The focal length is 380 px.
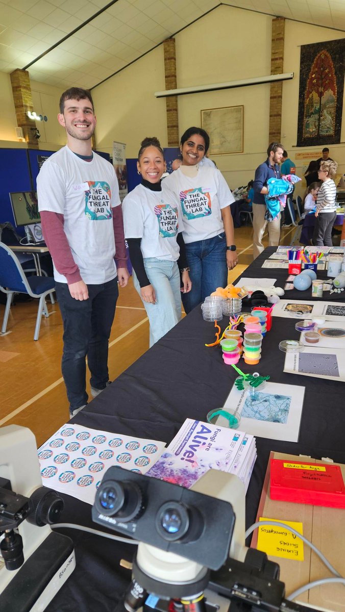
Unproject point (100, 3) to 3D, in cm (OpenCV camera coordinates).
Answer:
(-136, -573, 723)

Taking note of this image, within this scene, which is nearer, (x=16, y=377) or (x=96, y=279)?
(x=96, y=279)

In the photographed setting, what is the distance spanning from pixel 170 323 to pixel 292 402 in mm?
951

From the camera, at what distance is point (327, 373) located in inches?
44.3

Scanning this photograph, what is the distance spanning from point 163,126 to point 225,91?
1.86 meters

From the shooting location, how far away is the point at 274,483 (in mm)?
713

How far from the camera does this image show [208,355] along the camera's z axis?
4.26 ft

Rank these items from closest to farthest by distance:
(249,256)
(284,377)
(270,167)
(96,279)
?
(284,377) → (96,279) → (270,167) → (249,256)

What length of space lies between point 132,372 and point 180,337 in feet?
1.02

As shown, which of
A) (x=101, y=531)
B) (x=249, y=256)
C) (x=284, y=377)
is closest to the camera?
(x=101, y=531)

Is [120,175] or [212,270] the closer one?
[212,270]

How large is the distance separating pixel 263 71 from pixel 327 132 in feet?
7.06

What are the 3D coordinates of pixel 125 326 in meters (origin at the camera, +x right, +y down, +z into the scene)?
(-0.41, 0.18, 3.29)

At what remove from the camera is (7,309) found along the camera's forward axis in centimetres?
338

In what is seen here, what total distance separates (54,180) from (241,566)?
143 centimetres

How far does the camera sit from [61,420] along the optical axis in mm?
2025

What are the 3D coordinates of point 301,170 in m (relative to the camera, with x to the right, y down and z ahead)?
(3.23, -3.40, 9.58)

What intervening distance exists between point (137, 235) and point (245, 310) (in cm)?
63

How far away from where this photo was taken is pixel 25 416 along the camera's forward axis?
2.07m

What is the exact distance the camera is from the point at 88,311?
1.70 m

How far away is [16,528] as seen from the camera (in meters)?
0.53

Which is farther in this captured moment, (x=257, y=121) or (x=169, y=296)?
(x=257, y=121)

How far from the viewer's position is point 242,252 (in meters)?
6.13
